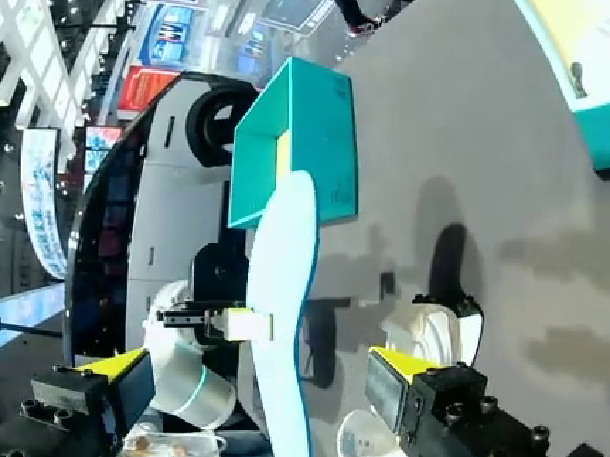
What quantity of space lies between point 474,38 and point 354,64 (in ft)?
0.99

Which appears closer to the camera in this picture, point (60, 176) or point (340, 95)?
point (340, 95)

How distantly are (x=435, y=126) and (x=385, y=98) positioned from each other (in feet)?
0.44

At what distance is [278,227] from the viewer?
245 millimetres

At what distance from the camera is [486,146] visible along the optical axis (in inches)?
12.51

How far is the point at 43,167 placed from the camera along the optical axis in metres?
4.59

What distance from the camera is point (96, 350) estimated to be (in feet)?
7.08

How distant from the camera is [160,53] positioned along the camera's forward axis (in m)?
5.64

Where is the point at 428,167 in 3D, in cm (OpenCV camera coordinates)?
(18.0, -8.8, 40.4)

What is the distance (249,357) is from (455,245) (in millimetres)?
805

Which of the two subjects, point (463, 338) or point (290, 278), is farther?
point (463, 338)

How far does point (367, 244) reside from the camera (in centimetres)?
51.1

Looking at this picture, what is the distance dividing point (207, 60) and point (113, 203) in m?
5.01

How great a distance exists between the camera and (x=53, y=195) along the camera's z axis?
477.1cm

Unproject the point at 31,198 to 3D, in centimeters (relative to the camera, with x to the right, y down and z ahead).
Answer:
(-577.8, -77.5, 444.4)

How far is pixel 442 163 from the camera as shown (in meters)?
0.38

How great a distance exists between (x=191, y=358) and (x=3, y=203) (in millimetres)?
7040

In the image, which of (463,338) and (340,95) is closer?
(463,338)

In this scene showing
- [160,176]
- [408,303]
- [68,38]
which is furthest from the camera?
[68,38]

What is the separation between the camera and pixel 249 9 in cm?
472.7

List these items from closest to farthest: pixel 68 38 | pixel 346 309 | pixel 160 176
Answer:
1. pixel 346 309
2. pixel 160 176
3. pixel 68 38

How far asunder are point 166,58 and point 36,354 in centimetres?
764.2

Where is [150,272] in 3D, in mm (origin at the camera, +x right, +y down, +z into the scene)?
(-1344, 377, 2364)
